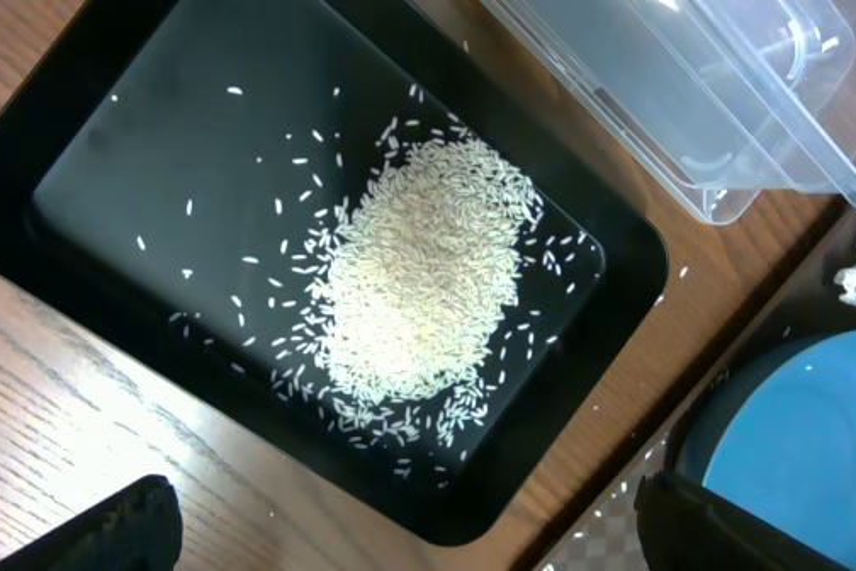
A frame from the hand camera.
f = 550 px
<question>Q: in the gripper's frame, how should the end effector translate to align with the black tray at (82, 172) (cm)? Round it.</question>
<answer>left: 14, up: 2</answer>
<question>Should the end effector go left or right so it's aligned with the large blue bowl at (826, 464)?</question>
<answer>right</answer>
<question>How far must the end effector move forward until its tips are level with the large blue bowl (cm)? Round it. Just the number.</question>
<answer>20</answer>
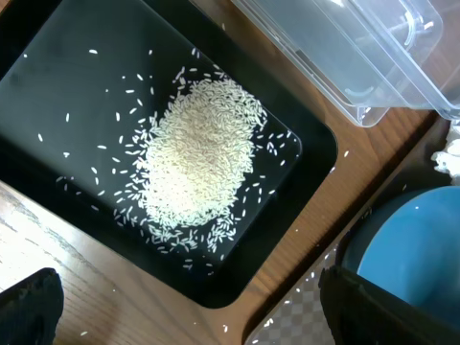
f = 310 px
<question>Q: in the gripper's frame, how should the end effector translate to align with the black tray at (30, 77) (cm)? Round it.</question>
<answer>left: 13, up: 3</answer>
<question>Should the end effector go left or right so it's aligned with the large blue bowl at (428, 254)?</question>
<answer>right</answer>
<question>How far must the end effector move forward until its tips are level with the black tray (cm)? Round it. Just the number.</question>
<answer>18</answer>
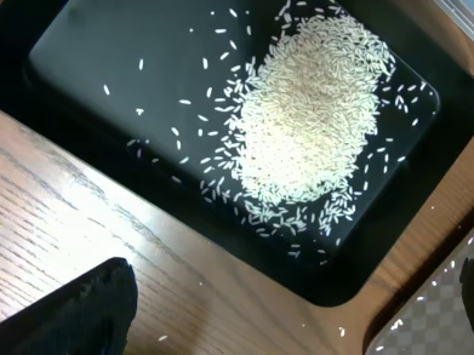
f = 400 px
<question>Q: in the gripper's frame, how should the end effector translate to align with the black tray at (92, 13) (cm)? Round it.</question>
<answer>left: 13, up: 3</answer>
<question>How far must the end effector move forward until its tips are level with the black tray (cm)? Round it. Just the number.</question>
<answer>18</answer>
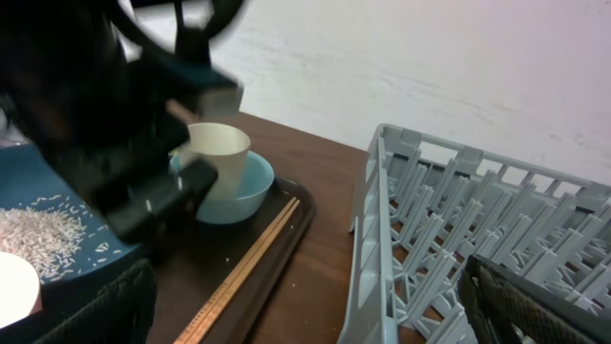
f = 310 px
<question>How far must the end effector move forward until its tips are level with the light-blue bowl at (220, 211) (cm)? Round it. Just the number.</question>
<answer>21</answer>
